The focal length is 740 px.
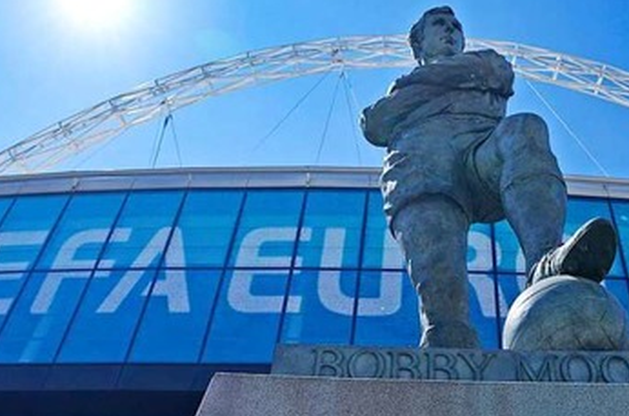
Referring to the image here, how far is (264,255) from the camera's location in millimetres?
21412

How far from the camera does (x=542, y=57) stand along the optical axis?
4075 cm

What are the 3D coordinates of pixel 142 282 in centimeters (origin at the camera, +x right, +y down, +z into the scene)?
(-465, 206, 2108)

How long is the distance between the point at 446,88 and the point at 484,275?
15.2 meters

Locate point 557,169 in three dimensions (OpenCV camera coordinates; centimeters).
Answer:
(159, -25, 471)

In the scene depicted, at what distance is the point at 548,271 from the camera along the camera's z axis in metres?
4.09

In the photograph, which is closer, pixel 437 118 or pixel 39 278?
pixel 437 118

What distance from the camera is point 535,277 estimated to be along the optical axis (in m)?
4.19

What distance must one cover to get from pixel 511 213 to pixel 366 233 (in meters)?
17.0

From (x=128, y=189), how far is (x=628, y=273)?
15411 mm

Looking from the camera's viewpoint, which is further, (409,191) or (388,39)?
(388,39)

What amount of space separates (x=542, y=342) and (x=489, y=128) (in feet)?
6.74

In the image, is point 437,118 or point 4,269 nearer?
point 437,118

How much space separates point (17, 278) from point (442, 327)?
1939 cm

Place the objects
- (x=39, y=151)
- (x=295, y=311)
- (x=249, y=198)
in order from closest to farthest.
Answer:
(x=295, y=311) → (x=249, y=198) → (x=39, y=151)

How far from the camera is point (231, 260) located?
21.3 m

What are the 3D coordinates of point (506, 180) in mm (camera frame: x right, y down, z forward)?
(1257, -181, 4743)

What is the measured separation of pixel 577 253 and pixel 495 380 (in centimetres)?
88

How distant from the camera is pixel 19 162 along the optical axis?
128ft

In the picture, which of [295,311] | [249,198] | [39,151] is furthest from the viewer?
[39,151]

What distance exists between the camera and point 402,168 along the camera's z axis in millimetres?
5274

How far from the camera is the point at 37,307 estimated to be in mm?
20929

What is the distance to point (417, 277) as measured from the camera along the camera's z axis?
491 cm
